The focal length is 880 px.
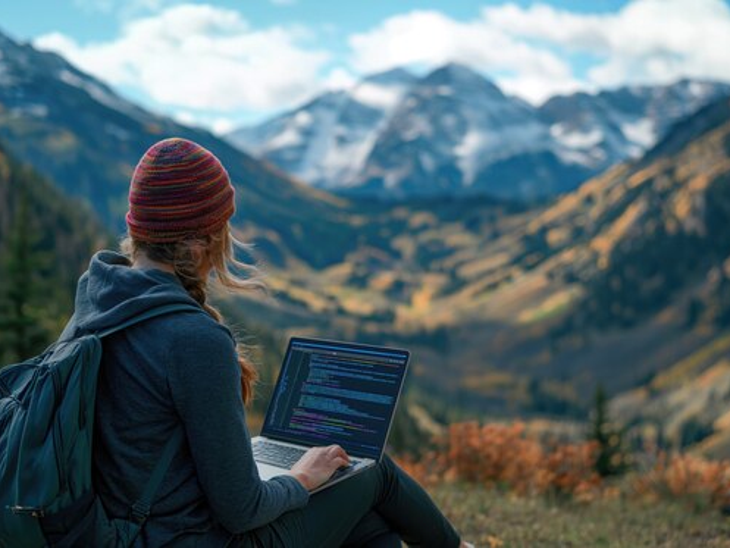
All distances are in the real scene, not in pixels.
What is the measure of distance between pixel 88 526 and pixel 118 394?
1.79 feet

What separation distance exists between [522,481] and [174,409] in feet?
27.4

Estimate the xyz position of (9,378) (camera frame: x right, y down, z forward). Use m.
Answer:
(-1.51, 0.44, 3.70)

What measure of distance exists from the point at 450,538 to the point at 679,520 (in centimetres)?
524

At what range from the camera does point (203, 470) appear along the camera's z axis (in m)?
3.65

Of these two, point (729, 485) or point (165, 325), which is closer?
point (165, 325)

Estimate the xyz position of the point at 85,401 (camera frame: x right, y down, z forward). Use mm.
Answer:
(-1106, 506, 3451)

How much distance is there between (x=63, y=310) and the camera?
5753 centimetres

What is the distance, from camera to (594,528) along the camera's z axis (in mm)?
8905

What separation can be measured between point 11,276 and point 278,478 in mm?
36723

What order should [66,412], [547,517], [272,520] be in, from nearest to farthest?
1. [66,412]
2. [272,520]
3. [547,517]

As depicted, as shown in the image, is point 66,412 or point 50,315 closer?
point 66,412

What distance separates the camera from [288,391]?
16.4 ft

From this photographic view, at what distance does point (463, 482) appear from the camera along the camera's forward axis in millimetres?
11640

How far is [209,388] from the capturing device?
351 centimetres

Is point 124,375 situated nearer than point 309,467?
Yes

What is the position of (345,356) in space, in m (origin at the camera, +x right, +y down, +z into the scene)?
(-0.11, 0.46, 4.89)

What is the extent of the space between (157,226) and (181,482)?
3.62 ft

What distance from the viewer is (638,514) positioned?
9792 mm

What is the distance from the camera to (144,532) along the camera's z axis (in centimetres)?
371

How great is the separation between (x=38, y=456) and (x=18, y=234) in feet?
126

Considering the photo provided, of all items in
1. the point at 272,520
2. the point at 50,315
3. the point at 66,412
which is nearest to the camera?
the point at 66,412

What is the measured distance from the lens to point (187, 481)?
12.3 feet
